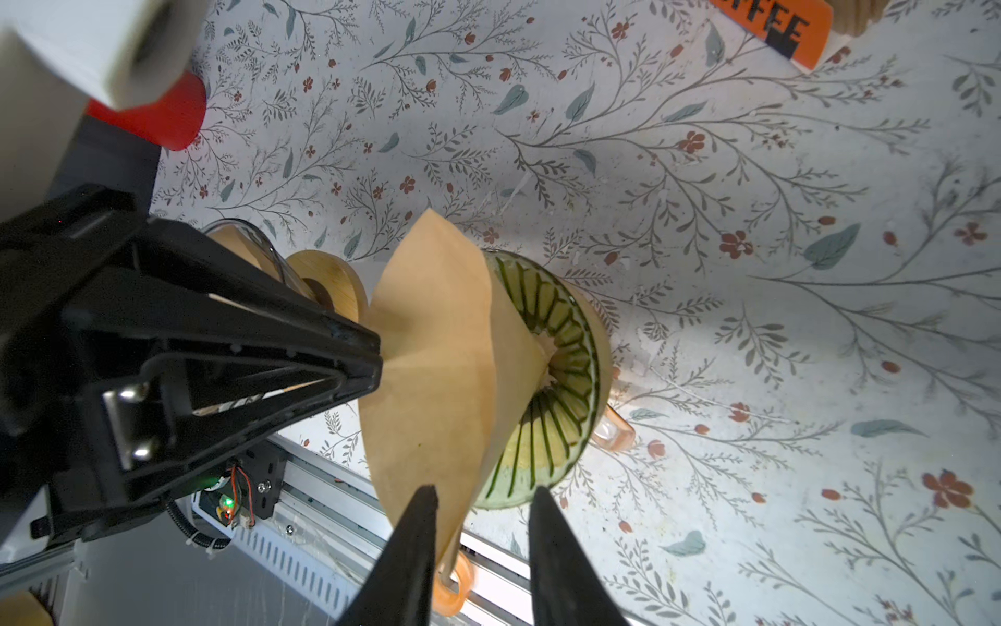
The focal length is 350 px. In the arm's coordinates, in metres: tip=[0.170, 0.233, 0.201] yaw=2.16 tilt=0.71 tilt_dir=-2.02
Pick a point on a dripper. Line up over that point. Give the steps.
Dripper: pixel (563, 335)
Where the gripper would land: (479, 505)
Error right in the image ≈ 0.017 m
Error up in the image ≈ 0.044 m
Image right, in the arm's axes = (cos(yaw), sin(yaw)) = (cos(2.16), sin(2.16)) = (-0.556, 0.831)
Image up, in the arm's axes = (-sin(yaw), cos(yaw)) = (-0.831, -0.556)
Move = error right × image right + error up × image up = 0.017 × (-0.556, 0.831) + 0.044 × (-0.831, -0.556) = (-0.046, -0.010) m
Target = tip + move = (0.170, 0.233) + (-0.046, -0.010) = (0.124, 0.223) m
Distance to move = √((-0.046)² + (-0.010)²) = 0.047 m
Lined up already (within 0.02 m)? 0.047 ≥ 0.02, so no
